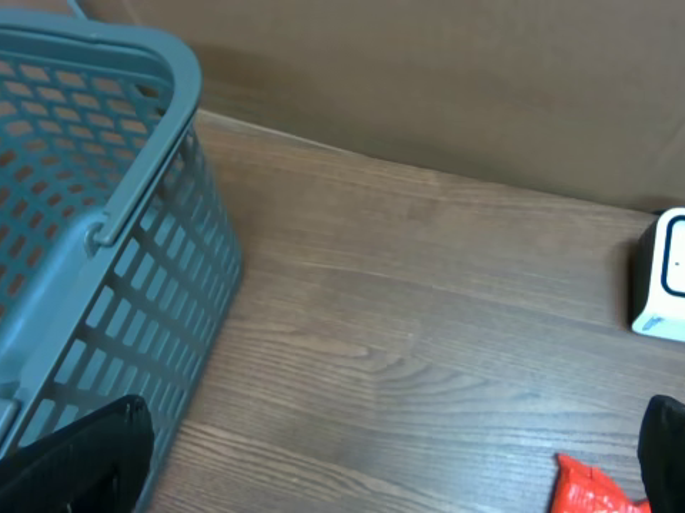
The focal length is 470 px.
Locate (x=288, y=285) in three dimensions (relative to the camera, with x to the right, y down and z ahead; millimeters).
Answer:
(-62, 35, 564)

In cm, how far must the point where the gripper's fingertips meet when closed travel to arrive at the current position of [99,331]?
27.8

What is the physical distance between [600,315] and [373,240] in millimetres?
280

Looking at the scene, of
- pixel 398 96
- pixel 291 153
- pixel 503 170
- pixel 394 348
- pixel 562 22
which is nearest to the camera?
pixel 562 22

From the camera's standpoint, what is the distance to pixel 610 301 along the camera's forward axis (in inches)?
19.93

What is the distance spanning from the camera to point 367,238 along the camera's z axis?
1.903 ft

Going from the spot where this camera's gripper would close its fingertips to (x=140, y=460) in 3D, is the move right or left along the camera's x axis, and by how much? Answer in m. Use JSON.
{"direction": "left", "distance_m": 0.048}

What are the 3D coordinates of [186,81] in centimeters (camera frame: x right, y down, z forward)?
(-10.6, -12.0, 33.0)

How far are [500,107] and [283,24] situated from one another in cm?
25.8

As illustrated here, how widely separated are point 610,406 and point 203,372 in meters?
0.439

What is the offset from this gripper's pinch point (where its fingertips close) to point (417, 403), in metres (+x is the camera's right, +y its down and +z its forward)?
(0.071, 0.122, 0.389)

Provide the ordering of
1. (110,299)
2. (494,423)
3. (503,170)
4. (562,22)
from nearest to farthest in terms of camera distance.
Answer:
(110,299) → (562,22) → (494,423) → (503,170)

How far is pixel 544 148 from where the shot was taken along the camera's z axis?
1.738 feet

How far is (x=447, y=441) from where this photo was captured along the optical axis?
46.4 centimetres

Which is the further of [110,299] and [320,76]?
[320,76]

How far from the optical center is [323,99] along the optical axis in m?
0.602

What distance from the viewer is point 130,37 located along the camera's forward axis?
0.356m

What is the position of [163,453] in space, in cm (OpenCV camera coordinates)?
(-17.4, 19.4, 47.0)

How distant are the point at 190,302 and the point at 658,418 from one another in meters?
0.413

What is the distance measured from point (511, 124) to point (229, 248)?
345 mm

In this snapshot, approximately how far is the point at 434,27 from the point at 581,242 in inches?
12.07

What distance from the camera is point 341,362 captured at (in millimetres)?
514

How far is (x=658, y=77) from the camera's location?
1.309 ft

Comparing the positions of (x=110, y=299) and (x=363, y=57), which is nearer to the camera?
(x=110, y=299)

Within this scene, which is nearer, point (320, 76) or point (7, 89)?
point (7, 89)

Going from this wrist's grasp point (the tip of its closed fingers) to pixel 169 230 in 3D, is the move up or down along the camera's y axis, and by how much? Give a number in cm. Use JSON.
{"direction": "up", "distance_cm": 5.4}

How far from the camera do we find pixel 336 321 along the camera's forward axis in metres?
0.536
